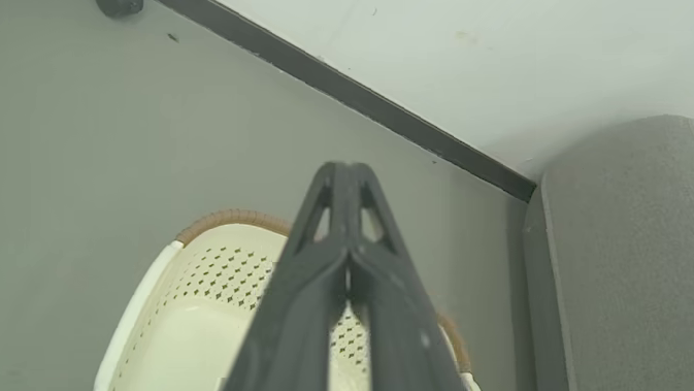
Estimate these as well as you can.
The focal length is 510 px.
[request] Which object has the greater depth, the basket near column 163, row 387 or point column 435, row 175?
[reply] point column 435, row 175
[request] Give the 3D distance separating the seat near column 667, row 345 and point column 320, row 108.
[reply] about 54.3 cm
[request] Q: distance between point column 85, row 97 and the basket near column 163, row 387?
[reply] about 34.3 cm
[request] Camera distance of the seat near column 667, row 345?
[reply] about 52.4 cm
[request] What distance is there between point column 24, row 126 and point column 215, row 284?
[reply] about 27.1 cm
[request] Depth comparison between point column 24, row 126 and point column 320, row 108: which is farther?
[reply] point column 320, row 108
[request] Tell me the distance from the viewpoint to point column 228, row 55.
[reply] about 73.6 cm
